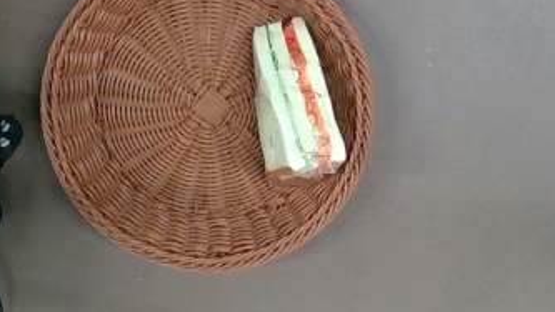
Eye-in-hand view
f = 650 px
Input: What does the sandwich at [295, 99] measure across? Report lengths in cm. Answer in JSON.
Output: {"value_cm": 6.3}
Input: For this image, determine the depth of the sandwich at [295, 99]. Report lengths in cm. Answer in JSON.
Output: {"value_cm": 52.7}
